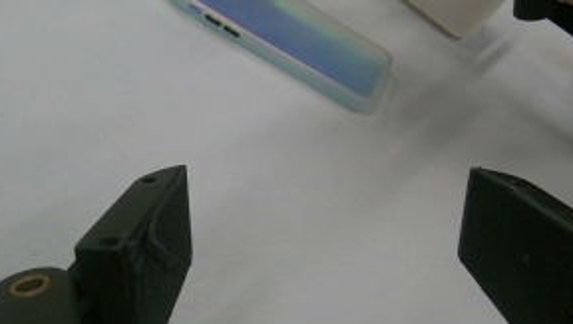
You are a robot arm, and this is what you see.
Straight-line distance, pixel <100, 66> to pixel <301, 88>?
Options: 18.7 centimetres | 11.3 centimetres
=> 11.3 centimetres
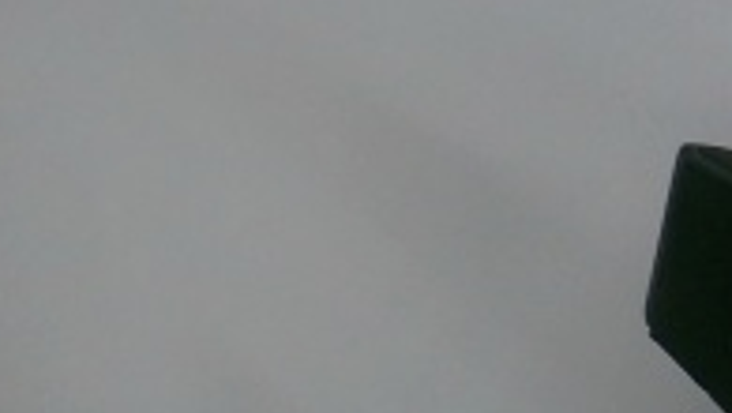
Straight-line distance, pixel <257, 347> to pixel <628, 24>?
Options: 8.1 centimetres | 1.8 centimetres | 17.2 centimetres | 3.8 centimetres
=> 17.2 centimetres
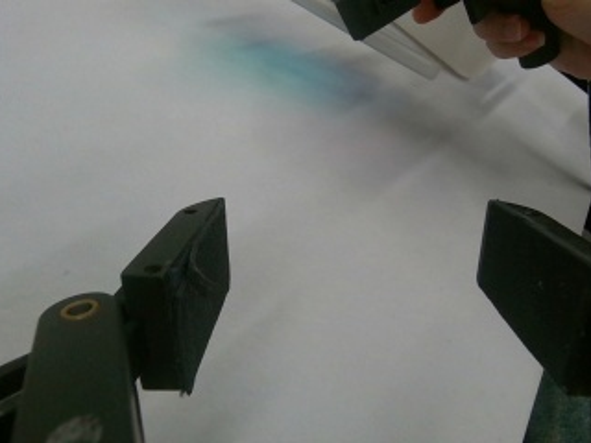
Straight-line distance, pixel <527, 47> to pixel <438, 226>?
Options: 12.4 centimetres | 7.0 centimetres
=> 12.4 centimetres
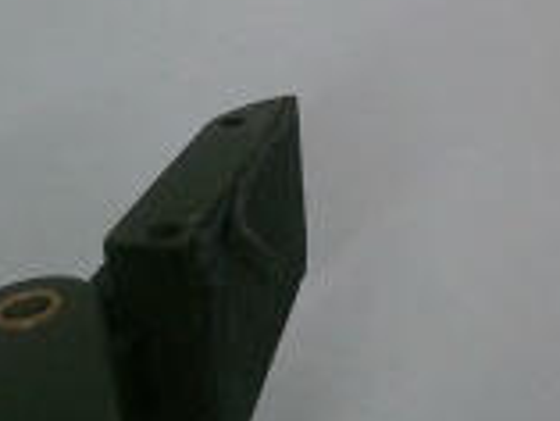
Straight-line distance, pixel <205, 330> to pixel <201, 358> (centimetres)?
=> 0.3 centimetres
